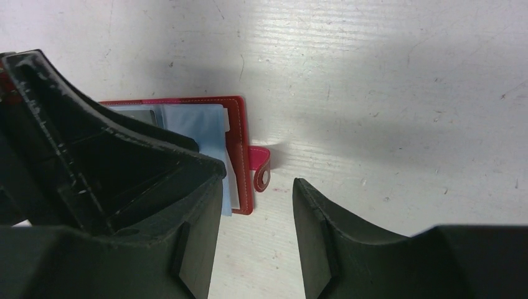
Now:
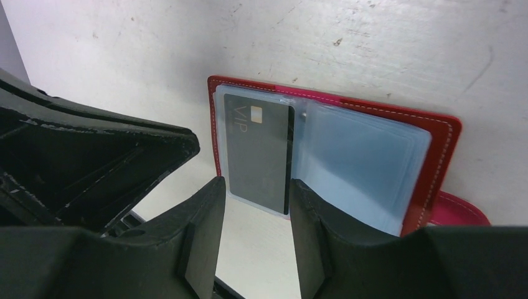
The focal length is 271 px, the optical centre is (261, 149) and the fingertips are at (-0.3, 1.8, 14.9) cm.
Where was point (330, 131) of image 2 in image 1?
[177, 121]
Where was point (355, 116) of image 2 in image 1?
[187, 108]
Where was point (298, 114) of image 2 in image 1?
[157, 114]
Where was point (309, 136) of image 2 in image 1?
[166, 128]
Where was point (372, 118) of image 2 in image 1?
[197, 106]
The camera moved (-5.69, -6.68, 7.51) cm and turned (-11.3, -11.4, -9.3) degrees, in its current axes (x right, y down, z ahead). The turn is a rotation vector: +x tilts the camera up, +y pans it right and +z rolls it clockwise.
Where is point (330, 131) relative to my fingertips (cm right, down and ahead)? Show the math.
Same point in image 1: (177, 121)
Lens distortion: small
Corrected for the turn = (177, 121) rotated by (11.3, 11.4, 9.3) degrees = (241, 58)
Parallax in x = 241 - 330 = -89 px
Pixels from centre = 241 - 261 = -20 px
Depth = (focal length * move right - pixels from centre * move ahead) / parallax = (271 * (-5.69) - (-20) * 7.51) / (-89) = (-1541.99 - (-150.2)) / (-89) = -1391.79 / (-89) = 15.6 cm
Right of the camera = (x - centre x) * depth / focal length = (330 - 261) * 15.6 / 271 = 4.0 cm
Down from the camera = (y - centre y) * depth / focal length = (131 - 149) * 15.6 / 271 = -1.0 cm
From the fingertips = (right, down, depth) - fingertips = (4.0, -1.0, 15.6) - (-0.3, 1.8, 14.9) = (4.3, -2.8, 0.7) cm
If I closed now, would that point be between the fingertips? no
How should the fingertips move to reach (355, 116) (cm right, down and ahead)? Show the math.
Same point in image 1: (187, 108)
Lens distortion: small
Corrected for the turn = (187, 108) rotated by (11.3, 11.4, 9.3) degrees = (252, 46)
Parallax in x = 252 - 355 = -103 px
Pixels from centre = 252 - 261 = -9 px
Depth = (focal length * move right - pixels from centre * move ahead) / parallax = (271 * (-5.69) - (-9) * 7.51) / (-103) = (-1541.99 - (-67.59)) / (-103) = -1474.4 / (-103) = 14.3 cm
Right of the camera = (x - centre x) * depth / focal length = (355 - 261) * 14.3 / 271 = 5.0 cm
Down from the camera = (y - centre y) * depth / focal length = (116 - 149) * 14.3 / 271 = -1.7 cm
From the fingertips = (right, down, depth) - fingertips = (5.0, -1.7, 14.3) - (-0.3, 1.8, 14.9) = (5.3, -3.5, -0.6) cm
If I closed now, would that point be between the fingertips? no
